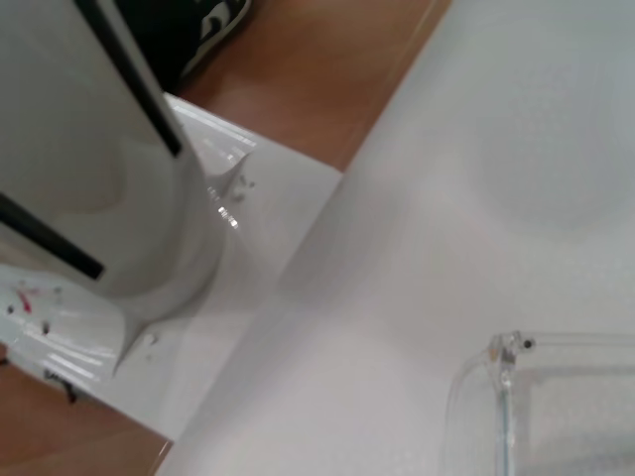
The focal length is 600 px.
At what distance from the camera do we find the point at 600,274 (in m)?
0.27

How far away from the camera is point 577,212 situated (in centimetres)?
28.4

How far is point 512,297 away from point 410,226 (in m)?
0.06

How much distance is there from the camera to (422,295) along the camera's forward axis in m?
0.28

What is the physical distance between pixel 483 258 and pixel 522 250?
1.8cm

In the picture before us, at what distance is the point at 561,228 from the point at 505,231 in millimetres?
25

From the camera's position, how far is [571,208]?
0.28 meters

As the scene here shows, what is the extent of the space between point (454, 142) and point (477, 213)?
0.04m

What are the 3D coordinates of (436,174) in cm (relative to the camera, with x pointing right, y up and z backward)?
(5.5, 3.3, -29.7)

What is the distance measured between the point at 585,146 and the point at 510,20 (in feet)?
0.27

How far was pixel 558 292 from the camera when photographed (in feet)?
0.89

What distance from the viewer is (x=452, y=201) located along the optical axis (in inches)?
11.48

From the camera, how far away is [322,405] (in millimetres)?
262

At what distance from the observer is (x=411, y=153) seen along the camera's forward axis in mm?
300

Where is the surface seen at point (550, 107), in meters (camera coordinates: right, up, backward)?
(0.113, 0.067, -0.304)

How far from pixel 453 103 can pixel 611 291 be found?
0.12m

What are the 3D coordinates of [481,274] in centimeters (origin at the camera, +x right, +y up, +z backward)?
(7.3, -1.6, -27.8)

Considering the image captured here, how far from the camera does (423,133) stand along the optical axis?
303 millimetres
